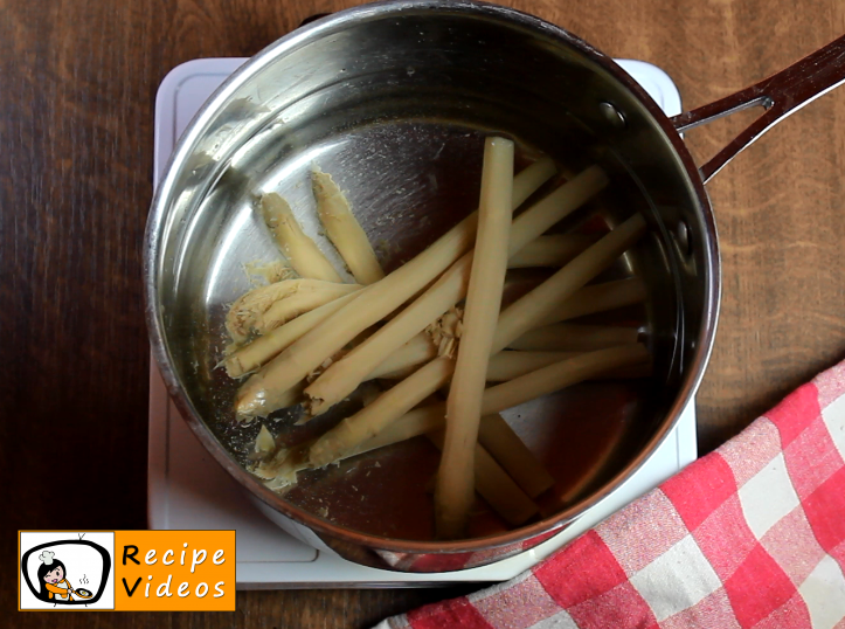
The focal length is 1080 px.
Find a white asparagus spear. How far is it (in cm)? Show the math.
Position in the image: (477, 341)
Edge pixels: (445, 538), (501, 138)
Apparent size = sqrt((501 - 445)^2 + (538 - 138)^2) = 404 px
Actual size ≈ 15.0 cm
Depth = focal length * actual size / apparent size = 1080 * 15.0 / 404 = 40.1 cm
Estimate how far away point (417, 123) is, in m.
0.459
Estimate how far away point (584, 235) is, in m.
0.441
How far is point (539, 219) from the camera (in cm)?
42.7
